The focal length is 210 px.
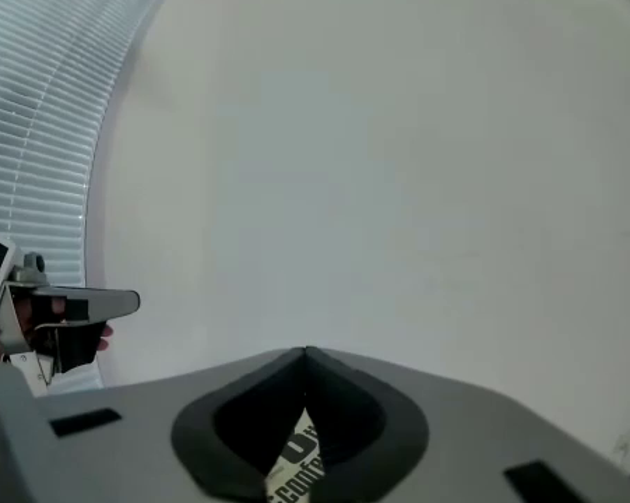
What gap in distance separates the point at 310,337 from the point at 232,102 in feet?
2.193

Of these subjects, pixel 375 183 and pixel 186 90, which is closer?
pixel 375 183

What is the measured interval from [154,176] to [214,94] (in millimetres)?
350

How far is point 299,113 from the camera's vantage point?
44.7cm

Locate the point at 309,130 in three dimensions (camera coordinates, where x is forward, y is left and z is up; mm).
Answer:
(440, 11, 275)

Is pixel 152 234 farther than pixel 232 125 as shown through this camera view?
No

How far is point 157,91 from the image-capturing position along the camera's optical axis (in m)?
0.398

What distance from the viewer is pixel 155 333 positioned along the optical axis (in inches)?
15.56

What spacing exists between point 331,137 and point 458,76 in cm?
32.8

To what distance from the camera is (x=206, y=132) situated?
21.33 inches

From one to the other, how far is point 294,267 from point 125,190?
41.3cm

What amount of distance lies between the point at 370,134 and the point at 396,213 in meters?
0.173

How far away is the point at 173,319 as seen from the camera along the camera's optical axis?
1.470ft

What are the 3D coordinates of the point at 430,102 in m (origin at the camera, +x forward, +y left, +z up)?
(0.355, -0.244, 0.308)

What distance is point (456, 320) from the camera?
1.138 ft

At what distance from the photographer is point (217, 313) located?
0.525 m

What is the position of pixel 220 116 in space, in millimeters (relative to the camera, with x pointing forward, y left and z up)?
(526, 280, 401)

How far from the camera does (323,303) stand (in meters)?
0.437

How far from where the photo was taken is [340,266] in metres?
0.423

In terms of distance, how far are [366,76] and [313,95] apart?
13.3cm

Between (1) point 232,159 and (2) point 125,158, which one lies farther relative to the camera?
(1) point 232,159
